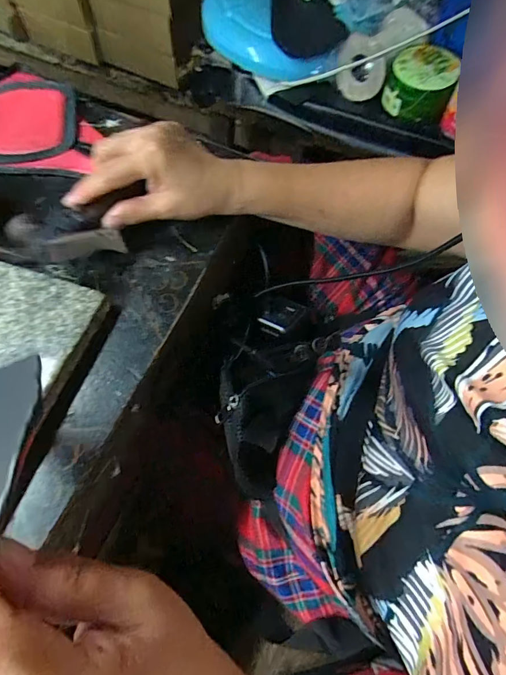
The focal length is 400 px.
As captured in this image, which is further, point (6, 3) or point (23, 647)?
point (6, 3)

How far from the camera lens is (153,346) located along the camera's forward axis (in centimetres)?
32.4

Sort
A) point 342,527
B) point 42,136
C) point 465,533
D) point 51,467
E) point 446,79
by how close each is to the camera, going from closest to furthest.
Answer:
point 465,533
point 51,467
point 342,527
point 42,136
point 446,79

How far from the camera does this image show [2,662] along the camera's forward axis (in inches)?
3.90

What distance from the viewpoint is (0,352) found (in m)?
0.296

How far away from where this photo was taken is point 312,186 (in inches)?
14.51

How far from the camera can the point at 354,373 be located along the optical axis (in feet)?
1.166

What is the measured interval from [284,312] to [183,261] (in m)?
0.126

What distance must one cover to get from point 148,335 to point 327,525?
215mm

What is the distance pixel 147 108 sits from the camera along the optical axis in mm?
1007

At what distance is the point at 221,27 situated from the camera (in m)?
0.647

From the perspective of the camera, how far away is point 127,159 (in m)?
0.315

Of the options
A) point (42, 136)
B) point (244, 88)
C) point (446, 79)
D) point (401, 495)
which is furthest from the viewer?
point (244, 88)

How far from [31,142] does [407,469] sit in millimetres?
468

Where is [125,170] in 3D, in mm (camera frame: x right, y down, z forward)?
(-100, -131, 313)

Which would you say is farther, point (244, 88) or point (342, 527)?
point (244, 88)

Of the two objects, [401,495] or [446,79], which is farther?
[446,79]

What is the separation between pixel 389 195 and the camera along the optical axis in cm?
38.4

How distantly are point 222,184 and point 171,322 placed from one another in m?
0.127

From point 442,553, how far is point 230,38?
2.483 feet

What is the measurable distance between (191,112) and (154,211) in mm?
767

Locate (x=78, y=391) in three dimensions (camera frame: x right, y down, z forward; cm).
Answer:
(-13.5, 4.2, 30.3)

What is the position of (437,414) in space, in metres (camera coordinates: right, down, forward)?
(0.113, 0.047, 0.244)
